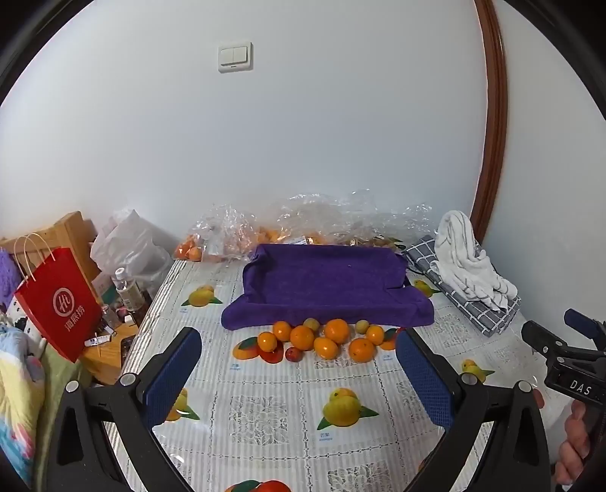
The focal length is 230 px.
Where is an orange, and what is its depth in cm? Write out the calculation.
Pixel: (302, 335)
Opposite edges: (302, 325), (302, 350)
Apparent size = 350 - 325 = 25 px
Real size ~ 3.9 cm
Depth = focal length * real size / apparent size = 230 * 3.9 / 25 = 35.9 cm
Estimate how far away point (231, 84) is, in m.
0.45
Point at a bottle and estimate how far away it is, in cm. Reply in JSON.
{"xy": [127, 287], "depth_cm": 46.0}
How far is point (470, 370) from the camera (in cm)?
29.7
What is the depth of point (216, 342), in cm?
36.3
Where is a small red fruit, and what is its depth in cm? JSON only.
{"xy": [293, 354], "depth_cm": 33.4}
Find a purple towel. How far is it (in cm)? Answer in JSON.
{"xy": [291, 282], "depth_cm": 49.2}
